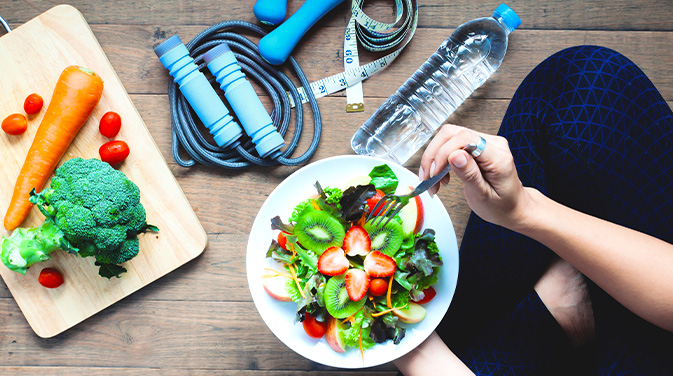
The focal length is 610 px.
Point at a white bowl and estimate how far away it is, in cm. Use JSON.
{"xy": [288, 309], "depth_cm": 62.9}
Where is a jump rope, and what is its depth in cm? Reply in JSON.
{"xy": [269, 85], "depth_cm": 69.2}
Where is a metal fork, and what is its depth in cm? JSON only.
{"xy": [402, 200], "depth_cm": 56.1}
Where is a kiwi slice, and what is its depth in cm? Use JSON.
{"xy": [319, 231], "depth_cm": 59.5}
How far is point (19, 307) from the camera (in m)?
0.704
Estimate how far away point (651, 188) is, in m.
0.585
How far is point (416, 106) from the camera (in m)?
0.730
